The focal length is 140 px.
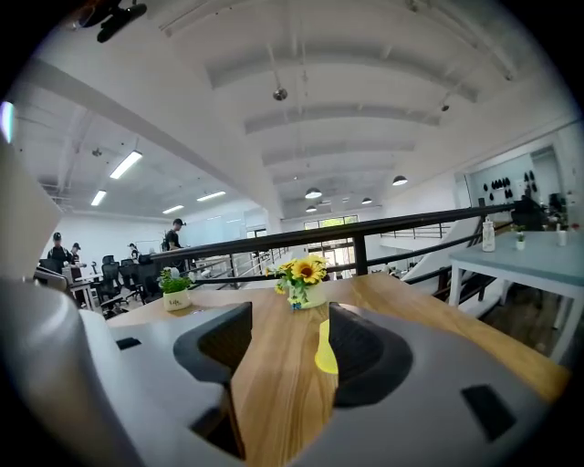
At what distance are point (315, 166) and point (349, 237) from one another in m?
4.45

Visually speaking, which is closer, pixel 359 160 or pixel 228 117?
pixel 228 117

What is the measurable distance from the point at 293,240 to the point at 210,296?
51.3 centimetres

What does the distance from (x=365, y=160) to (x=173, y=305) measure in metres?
5.71

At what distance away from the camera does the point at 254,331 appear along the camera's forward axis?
321mm

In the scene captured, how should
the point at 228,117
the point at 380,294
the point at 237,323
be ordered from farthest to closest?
the point at 228,117 > the point at 380,294 > the point at 237,323

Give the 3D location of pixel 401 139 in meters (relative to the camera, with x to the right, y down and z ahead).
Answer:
(3.411, -3.059, 3.036)

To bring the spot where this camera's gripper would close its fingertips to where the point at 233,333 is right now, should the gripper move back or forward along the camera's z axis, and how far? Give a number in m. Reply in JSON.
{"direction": "back", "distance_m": 0.040}

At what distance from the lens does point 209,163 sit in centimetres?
162.0

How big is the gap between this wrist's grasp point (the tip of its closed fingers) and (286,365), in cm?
20.9

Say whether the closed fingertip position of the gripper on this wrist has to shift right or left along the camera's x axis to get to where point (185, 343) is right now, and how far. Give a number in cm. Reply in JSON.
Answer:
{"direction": "left", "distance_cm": 3.6}

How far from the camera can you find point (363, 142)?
11.113ft

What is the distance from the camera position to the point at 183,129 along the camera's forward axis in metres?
1.07

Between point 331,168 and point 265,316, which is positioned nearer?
point 265,316

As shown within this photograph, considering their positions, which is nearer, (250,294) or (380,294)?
(380,294)

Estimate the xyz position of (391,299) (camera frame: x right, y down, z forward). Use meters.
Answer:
(0.308, 0.191, 0.348)

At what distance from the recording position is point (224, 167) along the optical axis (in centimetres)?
199.0

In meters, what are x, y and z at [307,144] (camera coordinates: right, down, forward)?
(0.486, -2.651, 3.464)

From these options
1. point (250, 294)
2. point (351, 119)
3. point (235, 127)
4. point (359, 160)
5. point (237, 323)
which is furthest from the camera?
point (359, 160)

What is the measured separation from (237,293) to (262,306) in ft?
0.73

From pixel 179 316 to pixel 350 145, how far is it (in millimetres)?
4930

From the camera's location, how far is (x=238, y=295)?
59.3 centimetres

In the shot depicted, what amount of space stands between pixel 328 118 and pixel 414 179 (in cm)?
400.3

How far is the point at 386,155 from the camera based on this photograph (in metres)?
3.82

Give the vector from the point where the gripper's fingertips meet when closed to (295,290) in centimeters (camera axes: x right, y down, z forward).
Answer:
(1.9, 9.8, 27.3)

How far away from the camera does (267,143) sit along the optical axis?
3.26 meters

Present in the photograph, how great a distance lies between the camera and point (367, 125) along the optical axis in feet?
9.03
